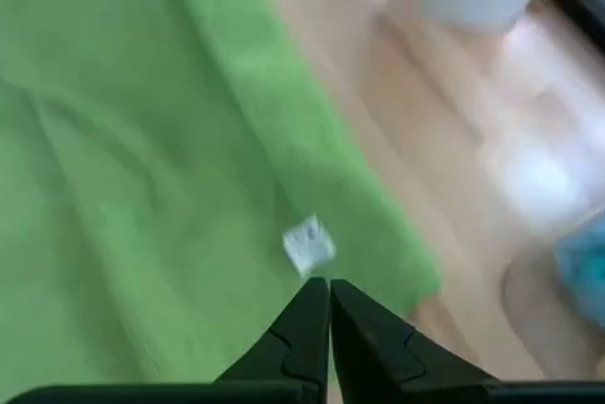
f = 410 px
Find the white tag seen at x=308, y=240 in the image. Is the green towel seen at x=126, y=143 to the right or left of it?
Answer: Left
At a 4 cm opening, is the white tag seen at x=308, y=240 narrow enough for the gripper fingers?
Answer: Yes
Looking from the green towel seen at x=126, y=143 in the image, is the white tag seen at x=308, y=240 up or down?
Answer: Down
